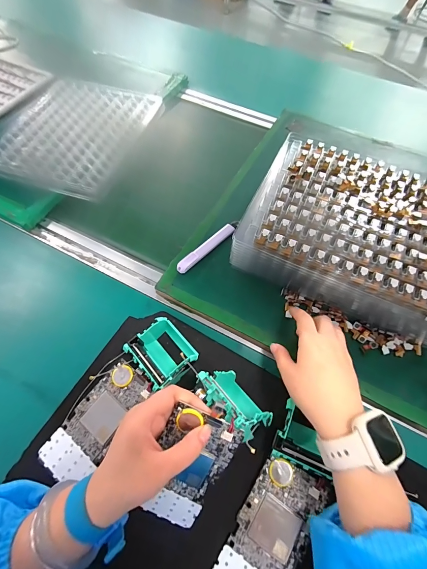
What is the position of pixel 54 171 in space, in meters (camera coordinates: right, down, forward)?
(-0.272, -0.193, 0.489)

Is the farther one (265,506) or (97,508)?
(265,506)

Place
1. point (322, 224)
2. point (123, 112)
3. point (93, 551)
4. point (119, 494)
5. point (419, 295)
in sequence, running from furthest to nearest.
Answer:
point (123, 112)
point (322, 224)
point (419, 295)
point (93, 551)
point (119, 494)

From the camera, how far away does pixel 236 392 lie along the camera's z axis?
335 millimetres

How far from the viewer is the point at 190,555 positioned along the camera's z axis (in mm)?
280

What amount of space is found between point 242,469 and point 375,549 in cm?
13.7

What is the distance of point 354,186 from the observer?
0.402m

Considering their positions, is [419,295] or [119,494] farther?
[419,295]

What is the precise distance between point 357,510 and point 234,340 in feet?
0.678

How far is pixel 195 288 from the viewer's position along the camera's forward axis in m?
0.406

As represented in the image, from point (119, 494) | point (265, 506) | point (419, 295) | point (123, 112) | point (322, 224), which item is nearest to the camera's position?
point (119, 494)

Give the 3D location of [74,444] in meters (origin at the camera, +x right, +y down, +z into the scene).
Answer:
(-0.153, 0.176, 0.314)

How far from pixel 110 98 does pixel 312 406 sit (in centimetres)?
67.3

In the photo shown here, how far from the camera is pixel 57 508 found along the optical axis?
9.72 inches

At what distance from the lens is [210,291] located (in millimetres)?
405

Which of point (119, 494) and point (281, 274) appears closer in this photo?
point (119, 494)

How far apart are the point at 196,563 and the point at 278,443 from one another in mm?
135

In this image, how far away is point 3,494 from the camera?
0.882 ft

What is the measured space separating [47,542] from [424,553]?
0.285 meters

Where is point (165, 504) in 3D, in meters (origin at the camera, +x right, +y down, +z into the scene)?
(-0.047, 0.217, 0.281)

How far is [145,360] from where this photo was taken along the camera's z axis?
1.094ft

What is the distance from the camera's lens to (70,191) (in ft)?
1.557

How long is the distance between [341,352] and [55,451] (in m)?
0.327
